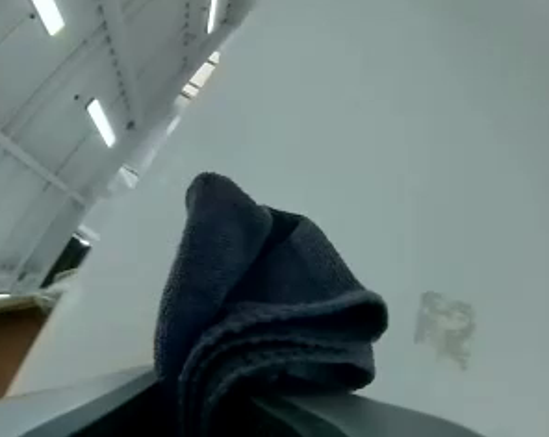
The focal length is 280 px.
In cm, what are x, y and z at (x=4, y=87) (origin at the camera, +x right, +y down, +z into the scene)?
(-243.1, -130.6, 171.7)

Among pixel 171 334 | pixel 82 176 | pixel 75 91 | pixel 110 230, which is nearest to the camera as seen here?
pixel 171 334

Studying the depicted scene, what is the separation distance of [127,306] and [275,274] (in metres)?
0.10

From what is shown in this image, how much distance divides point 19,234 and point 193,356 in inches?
183.22

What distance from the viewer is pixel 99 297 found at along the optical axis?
5.56 inches

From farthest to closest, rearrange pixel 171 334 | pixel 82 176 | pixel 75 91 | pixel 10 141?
pixel 82 176 > pixel 75 91 > pixel 10 141 > pixel 171 334

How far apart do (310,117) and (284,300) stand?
173 mm

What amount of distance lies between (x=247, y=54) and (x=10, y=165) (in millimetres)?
3598

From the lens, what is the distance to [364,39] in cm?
28.0

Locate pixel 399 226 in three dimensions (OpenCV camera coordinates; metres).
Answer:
(0.094, 0.006, 0.213)

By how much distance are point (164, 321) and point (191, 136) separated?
152 millimetres

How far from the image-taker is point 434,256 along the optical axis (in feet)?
0.69

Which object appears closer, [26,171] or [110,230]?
[110,230]

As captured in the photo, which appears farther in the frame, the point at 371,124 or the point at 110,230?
the point at 371,124

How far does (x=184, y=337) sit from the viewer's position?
0.08 m

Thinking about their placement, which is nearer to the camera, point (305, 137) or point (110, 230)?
point (110, 230)

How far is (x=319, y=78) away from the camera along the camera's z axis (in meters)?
0.25

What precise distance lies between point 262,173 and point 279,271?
111 mm

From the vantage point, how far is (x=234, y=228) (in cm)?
9.7

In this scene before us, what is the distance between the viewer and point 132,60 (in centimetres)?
337.1

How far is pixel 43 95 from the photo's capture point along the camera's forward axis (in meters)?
2.27

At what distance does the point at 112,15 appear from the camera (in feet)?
8.19

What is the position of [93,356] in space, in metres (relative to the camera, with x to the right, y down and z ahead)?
(-0.101, 0.082, 0.129)
